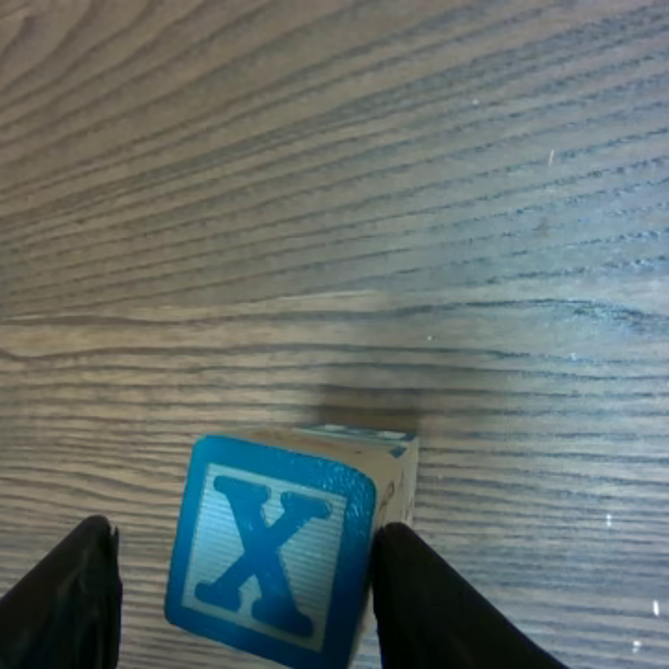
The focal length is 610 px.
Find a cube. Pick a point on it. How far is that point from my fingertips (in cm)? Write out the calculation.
Where the fingertips would meet: at (258, 553), depth ~ 9.5 cm
Cube: at (292, 491), depth ~ 8.8 cm
Forward = object depth - fingertip depth = 8.8 - 9.5 = -0.7 cm
Right of the fingertips ~ 0.5 cm
Down from the fingertips ~ -1.1 cm
Total distance = sqrt(forward**2 + right**2 + down**2) = sqrt((-0.7)**2 + 0.5**2 + (-1.1)**2) = 1.4 cm
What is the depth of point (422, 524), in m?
0.168
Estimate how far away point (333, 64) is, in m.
0.192
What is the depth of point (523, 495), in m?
0.161
